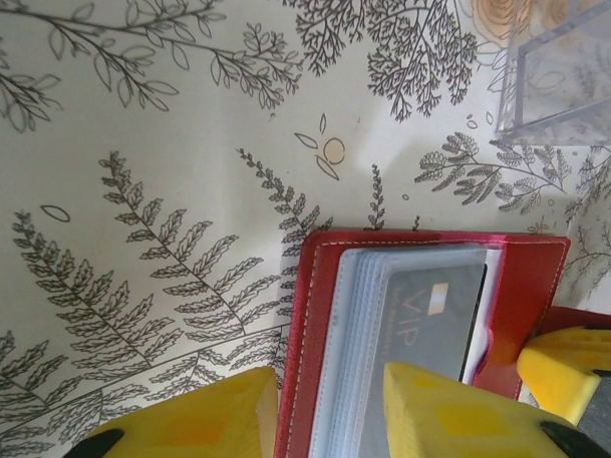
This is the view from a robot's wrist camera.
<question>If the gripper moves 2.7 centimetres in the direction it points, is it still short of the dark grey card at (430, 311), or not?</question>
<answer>Yes.</answer>
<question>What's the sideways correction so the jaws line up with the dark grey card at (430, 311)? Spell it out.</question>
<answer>Right by three centimetres.</answer>
